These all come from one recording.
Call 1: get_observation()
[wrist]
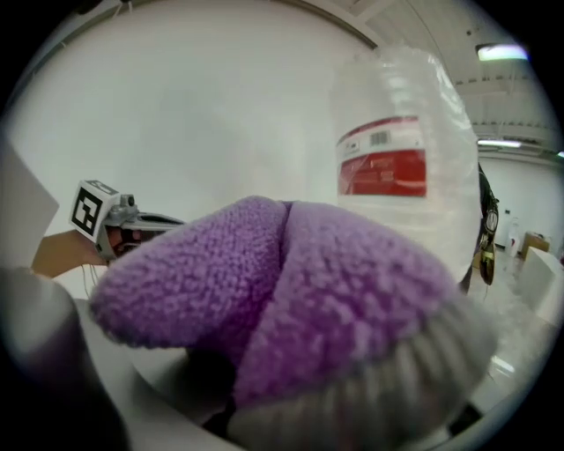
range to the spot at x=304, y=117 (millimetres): 470
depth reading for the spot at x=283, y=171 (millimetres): 481
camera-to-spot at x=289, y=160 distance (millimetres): 481
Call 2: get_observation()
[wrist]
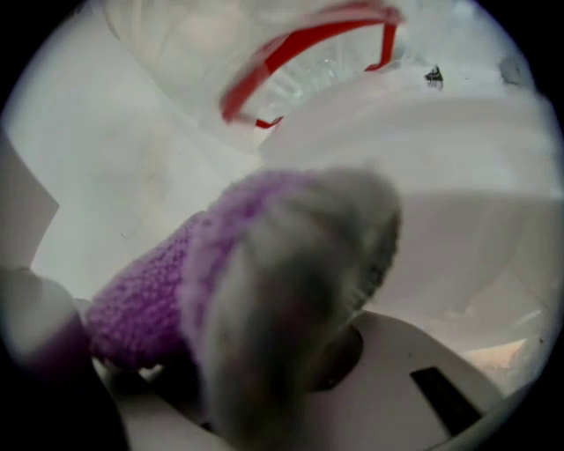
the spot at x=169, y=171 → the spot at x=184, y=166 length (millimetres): 45
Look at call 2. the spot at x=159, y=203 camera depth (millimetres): 269
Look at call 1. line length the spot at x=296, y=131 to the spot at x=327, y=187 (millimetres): 269
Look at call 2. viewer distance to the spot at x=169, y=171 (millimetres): 280
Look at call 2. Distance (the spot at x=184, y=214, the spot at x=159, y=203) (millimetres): 74
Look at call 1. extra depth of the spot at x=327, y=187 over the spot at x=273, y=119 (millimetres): 134
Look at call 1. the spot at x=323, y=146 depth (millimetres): 523
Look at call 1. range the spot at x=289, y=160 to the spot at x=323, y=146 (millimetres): 191
